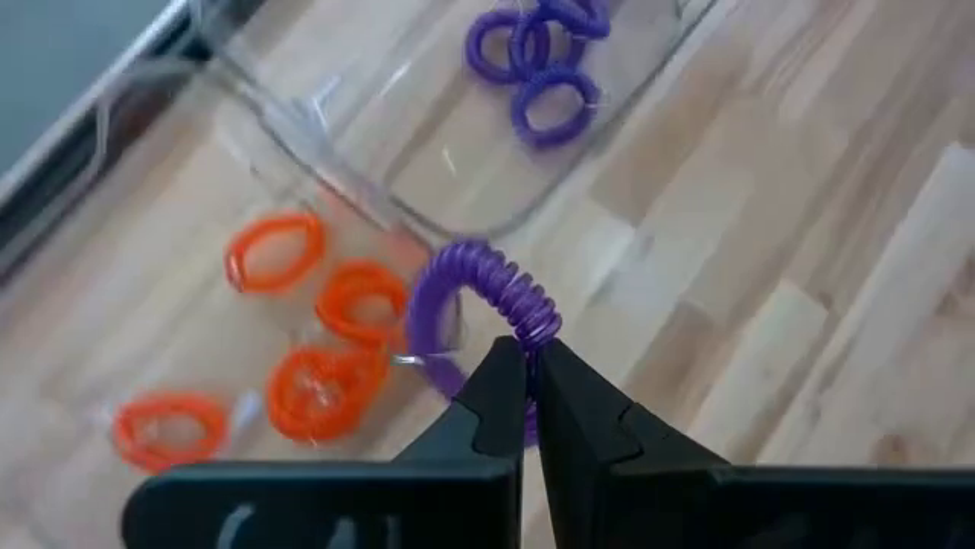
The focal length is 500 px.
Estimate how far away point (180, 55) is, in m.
0.306
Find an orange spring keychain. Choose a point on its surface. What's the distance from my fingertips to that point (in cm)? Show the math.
Where the fingertips would meet: at (537, 365), depth: about 11.0 cm
Orange spring keychain: at (326, 382), depth: about 27.0 cm
Forward = object depth - fingertip depth = 27.0 - 11.0 = 16.0 cm
Right of the fingertips: about -10.0 cm
Down from the fingertips: about 3.7 cm
Straight-line distance = sqrt(forward^2 + right^2 + down^2) = sqrt(16.0^2 + (-10.0)^2 + 3.7^2) = 19.2 cm
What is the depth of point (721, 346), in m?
0.298
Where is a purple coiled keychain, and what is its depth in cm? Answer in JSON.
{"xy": [468, 266], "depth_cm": 12.0}
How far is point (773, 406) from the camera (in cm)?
29.4
